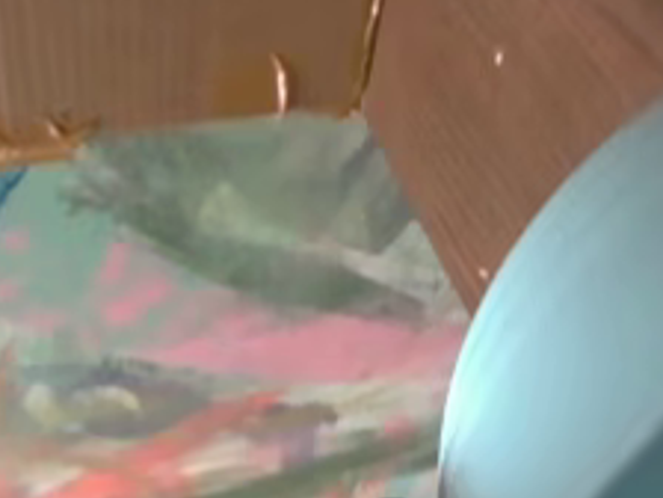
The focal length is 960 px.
Prompt: What's the spatial distance between the spot at pixel (300, 493) and the spot at pixel (519, 128) (centimeters)?
Response: 61.2 cm

Prompt: depth from camera for the spot at pixel (164, 182)
Give it in centimeters.
Response: 55.2 cm

Prompt: depth from camera for the spot at pixel (409, 369)
Give it in centimeters.
Response: 80.2 cm

Prompt: is the camera less than 18 cm away from the spot at pixel (519, 128)
(yes/no)
Response: no

Prompt: Please report the distance between the lens and the spot at pixel (205, 283). Give it in centimeters.
Response: 63.1 cm

Prompt: I'd like the distance from the camera to the spot at pixel (300, 493). Give it in centimeters.
Response: 90.8 cm

Prompt: How far does the camera sit from the spot at pixel (386, 342) (centimeters)?
Response: 75.7 cm

